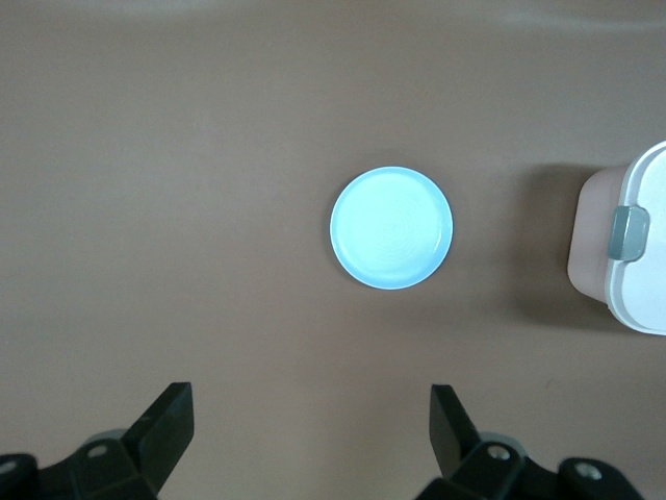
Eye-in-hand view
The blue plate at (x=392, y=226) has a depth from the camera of 62.5 cm.
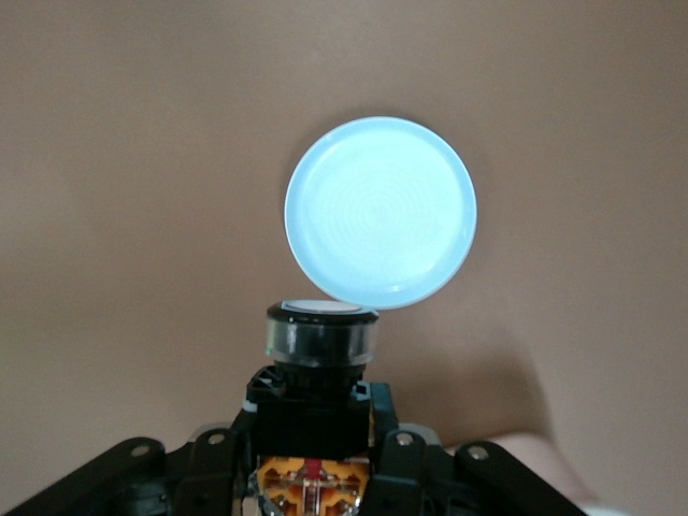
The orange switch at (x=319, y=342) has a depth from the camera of 12.5 cm.
